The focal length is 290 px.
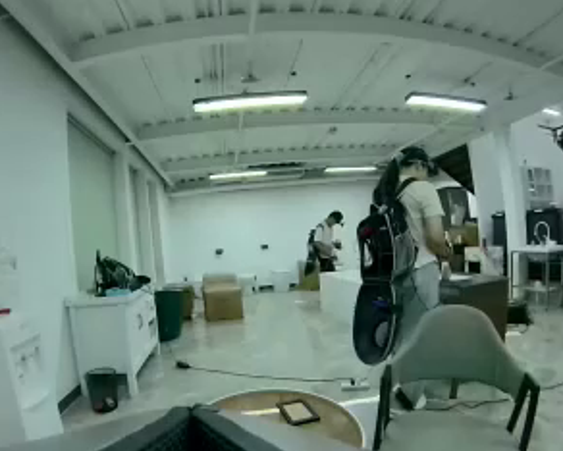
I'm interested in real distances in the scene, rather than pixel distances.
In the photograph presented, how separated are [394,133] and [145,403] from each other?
5.639 meters

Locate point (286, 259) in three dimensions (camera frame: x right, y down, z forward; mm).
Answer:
(102, 637, 5612)

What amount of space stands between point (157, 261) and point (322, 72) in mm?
3818

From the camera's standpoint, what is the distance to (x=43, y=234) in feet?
4.982

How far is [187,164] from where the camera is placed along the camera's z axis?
5.036 m

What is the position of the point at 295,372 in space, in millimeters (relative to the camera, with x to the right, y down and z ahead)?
(166, 1216, 2294)

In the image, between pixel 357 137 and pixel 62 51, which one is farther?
pixel 357 137

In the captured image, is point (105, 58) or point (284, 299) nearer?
point (105, 58)

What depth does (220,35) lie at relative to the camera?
205.0 cm

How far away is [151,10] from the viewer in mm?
1819

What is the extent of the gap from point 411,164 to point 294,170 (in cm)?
401.2

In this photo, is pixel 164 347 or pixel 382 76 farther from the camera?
pixel 382 76

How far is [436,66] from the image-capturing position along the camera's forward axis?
3243 millimetres

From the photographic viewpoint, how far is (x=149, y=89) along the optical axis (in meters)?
2.868

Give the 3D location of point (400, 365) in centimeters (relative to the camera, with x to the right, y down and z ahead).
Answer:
(45.6, 49.0, 101.2)

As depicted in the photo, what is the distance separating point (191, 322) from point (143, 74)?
3.326m

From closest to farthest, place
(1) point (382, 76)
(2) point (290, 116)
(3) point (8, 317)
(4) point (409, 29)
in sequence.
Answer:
(3) point (8, 317), (4) point (409, 29), (1) point (382, 76), (2) point (290, 116)

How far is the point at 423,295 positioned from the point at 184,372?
76.83 inches

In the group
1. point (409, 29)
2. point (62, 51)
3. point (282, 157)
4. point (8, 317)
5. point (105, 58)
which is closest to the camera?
point (8, 317)

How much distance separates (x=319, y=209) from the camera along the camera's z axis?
5.806m

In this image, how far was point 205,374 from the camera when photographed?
2.227 m

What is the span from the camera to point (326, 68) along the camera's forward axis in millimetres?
3152

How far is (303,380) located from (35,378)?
1873 mm
